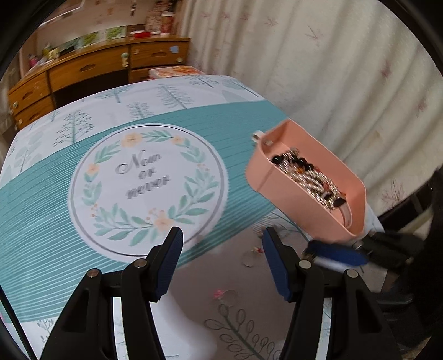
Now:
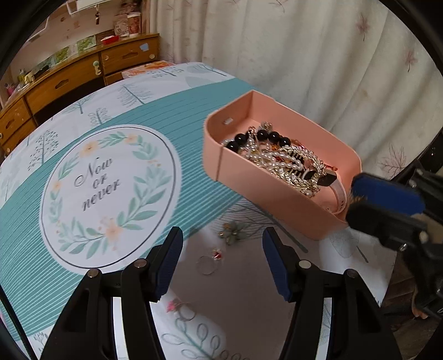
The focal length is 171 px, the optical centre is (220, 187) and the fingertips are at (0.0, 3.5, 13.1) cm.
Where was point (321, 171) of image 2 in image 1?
[336, 195]
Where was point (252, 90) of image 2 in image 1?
[288, 119]
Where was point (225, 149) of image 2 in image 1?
[275, 167]
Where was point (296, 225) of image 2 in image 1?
[315, 234]
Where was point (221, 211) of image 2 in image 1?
[260, 217]
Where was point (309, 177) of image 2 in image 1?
[326, 198]
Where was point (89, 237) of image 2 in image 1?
[134, 225]
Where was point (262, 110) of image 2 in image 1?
[292, 137]
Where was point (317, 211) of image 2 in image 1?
[334, 225]
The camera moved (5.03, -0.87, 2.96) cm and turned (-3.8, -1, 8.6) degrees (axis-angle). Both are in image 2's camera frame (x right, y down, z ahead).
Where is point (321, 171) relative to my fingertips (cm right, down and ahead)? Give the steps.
In image 1: (336, 195)
Lens distortion: too large to triangulate
Estimated depth ~ 15.8 cm
Right of the camera ~ 10.8 cm
Down from the camera ~ -1.7 cm
Offset = (right, down, depth) - fingertips = (10.8, -1.7, 15.8) - (0.0, 3.5, 13.1) = (10.8, -5.2, 2.7) cm
Between the fingers? no
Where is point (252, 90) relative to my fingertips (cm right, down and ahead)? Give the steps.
In image 1: (288, 119)
Lens distortion: too large to triangulate
Estimated depth ~ 20.1 cm
Right of the camera ~ 4.2 cm
Down from the camera ~ -13.2 cm
Offset = (right, down, depth) - fingertips = (4.2, -13.2, 20.1) - (0.0, 3.5, 13.1) = (4.2, -16.7, 7.0) cm
Between the fingers? no
